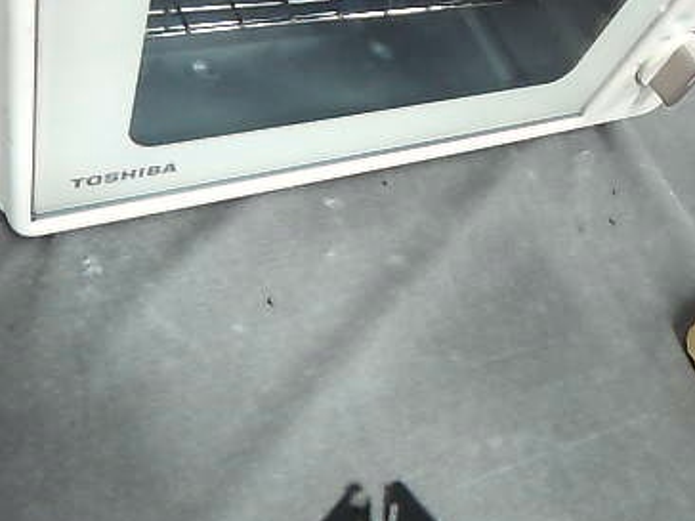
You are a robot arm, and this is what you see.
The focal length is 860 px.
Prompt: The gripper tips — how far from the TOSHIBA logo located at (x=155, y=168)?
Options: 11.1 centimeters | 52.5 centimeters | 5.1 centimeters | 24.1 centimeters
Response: 24.1 centimeters

